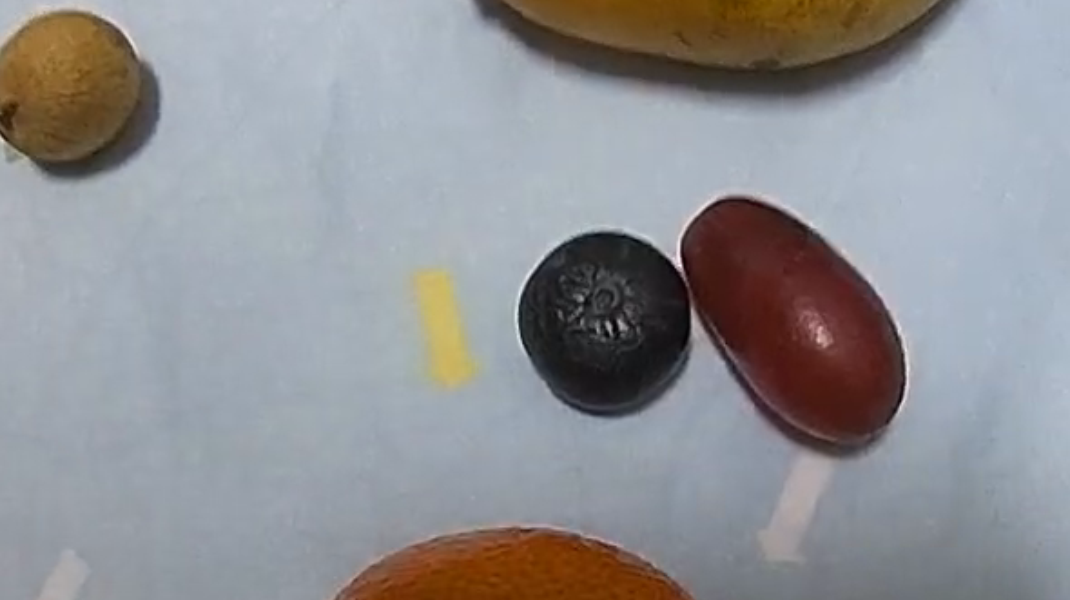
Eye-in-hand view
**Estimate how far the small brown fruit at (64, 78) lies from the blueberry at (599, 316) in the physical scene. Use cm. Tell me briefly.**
Roughly 8.1 cm.

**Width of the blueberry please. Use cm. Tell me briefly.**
2.1 cm or so.

